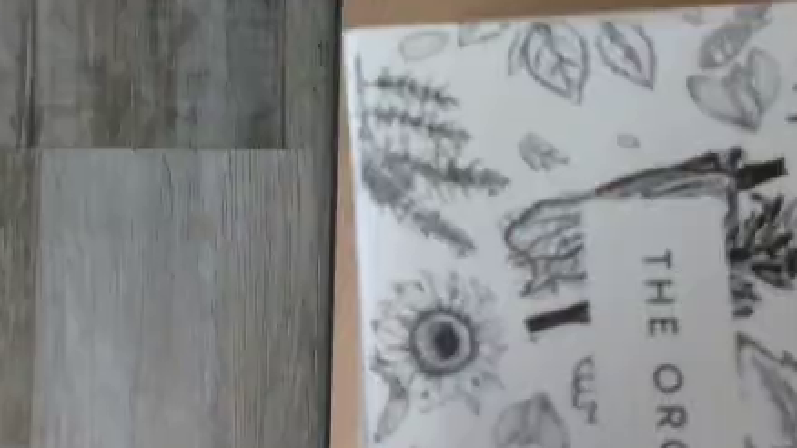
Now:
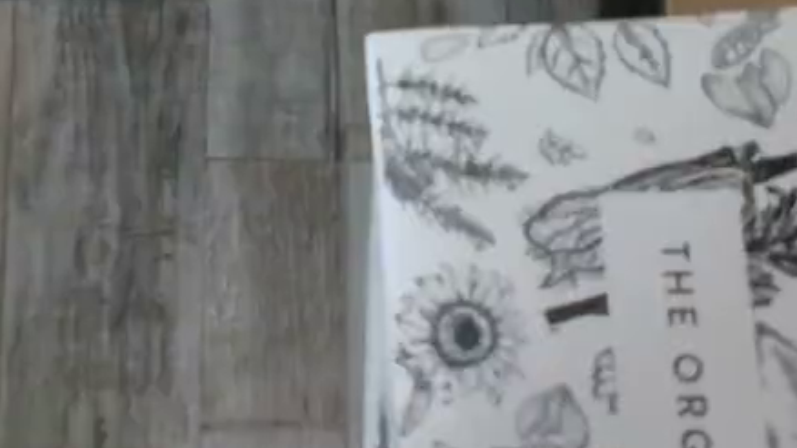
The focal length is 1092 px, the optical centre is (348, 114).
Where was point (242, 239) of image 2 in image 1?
out of view
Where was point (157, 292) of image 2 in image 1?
out of view
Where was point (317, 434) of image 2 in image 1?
out of view
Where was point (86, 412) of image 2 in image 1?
out of view
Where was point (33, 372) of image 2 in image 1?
out of view
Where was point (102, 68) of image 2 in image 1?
out of view
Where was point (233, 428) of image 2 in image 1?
out of view
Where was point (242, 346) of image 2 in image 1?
out of view
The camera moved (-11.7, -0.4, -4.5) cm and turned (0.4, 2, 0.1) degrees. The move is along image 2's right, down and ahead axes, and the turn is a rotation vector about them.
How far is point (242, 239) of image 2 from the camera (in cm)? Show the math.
Same point in image 1: out of view, so can't triangulate
Depth ~ 40.8 cm
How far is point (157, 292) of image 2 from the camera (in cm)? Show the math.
Same point in image 1: out of view, so can't triangulate
Depth ~ 40.4 cm
